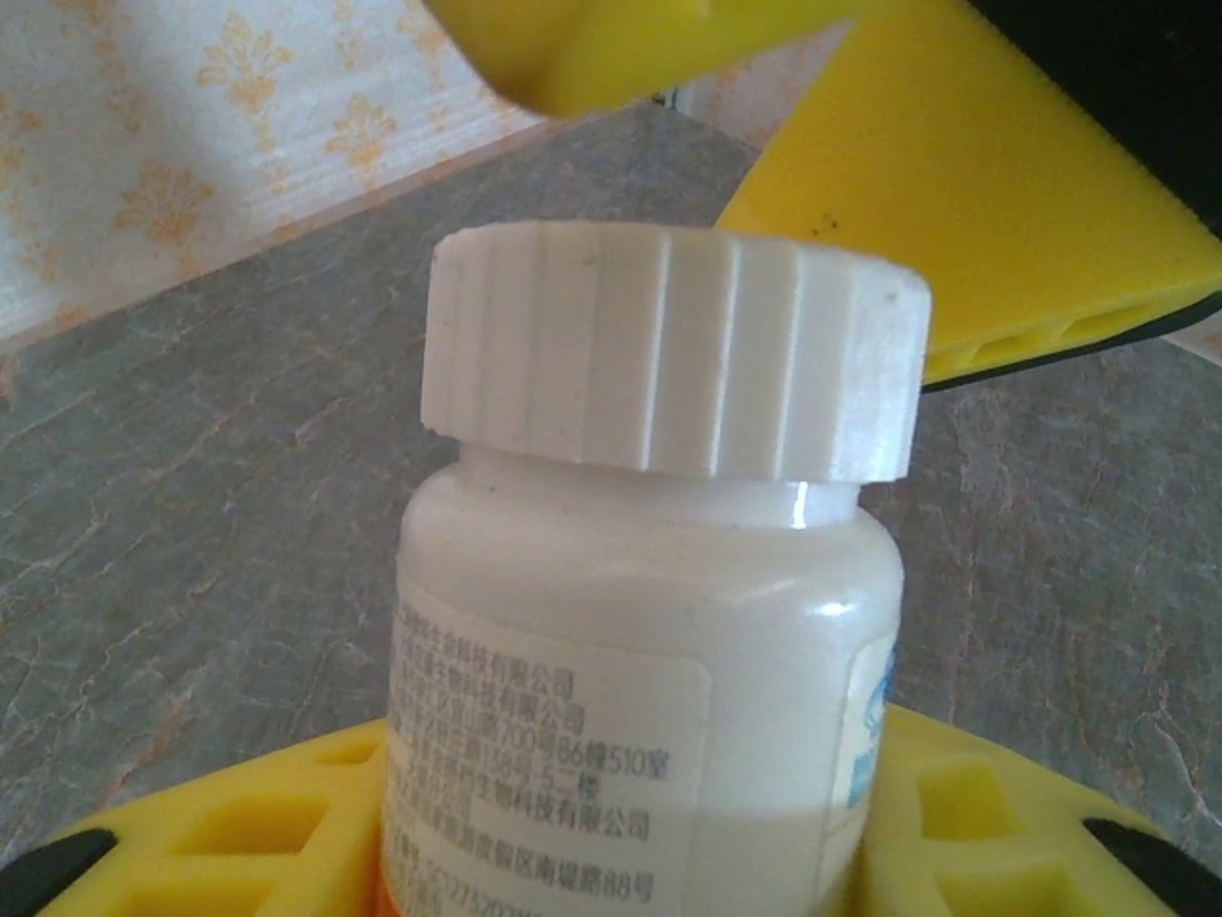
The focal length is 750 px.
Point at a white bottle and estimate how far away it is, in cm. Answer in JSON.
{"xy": [646, 621], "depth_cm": 5.6}
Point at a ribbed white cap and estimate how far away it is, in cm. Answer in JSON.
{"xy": [621, 344], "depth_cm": 5.6}
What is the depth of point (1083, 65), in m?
0.089
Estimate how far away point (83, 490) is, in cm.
34.3
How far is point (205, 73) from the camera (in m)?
0.419
